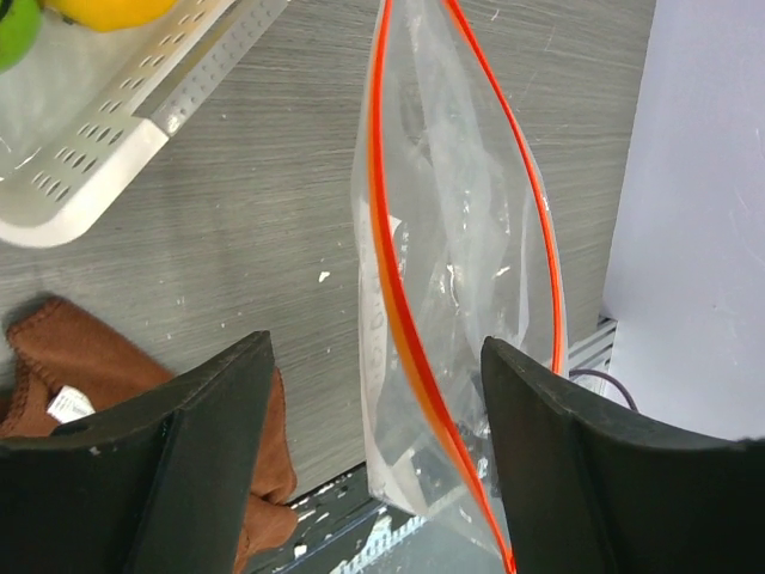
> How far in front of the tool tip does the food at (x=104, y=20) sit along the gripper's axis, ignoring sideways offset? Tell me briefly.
Approximately 127 millimetres.
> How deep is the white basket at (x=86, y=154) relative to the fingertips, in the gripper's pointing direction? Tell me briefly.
The white basket is 78 millimetres ahead.
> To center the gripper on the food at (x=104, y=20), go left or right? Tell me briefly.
It's left for the food at (x=104, y=20).
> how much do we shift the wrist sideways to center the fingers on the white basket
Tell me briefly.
Approximately 117 millimetres left.
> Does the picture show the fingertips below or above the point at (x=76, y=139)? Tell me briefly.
In the picture, the fingertips are below the point at (x=76, y=139).
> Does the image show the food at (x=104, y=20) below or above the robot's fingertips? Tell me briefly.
In the image, the food at (x=104, y=20) is above the robot's fingertips.
